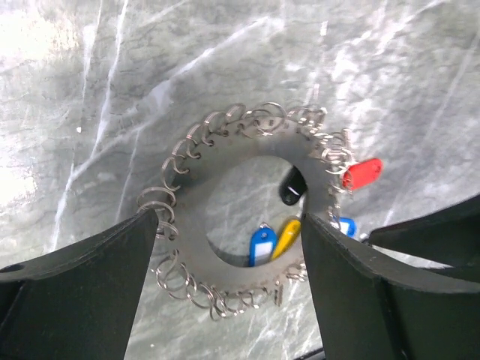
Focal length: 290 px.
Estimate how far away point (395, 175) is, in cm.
28.8
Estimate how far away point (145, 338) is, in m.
0.21
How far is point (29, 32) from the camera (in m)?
0.13
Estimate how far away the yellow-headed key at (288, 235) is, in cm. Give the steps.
Physical size ≈ 3.4 cm
Endpoints: (278, 256), (297, 219)
Apparent size = sqrt((297 - 278)^2 + (256 - 219)^2) = 42 px
Distance from the camera = focal length * physical size / apparent size = 290 * 3.4 / 42 = 23.5 cm
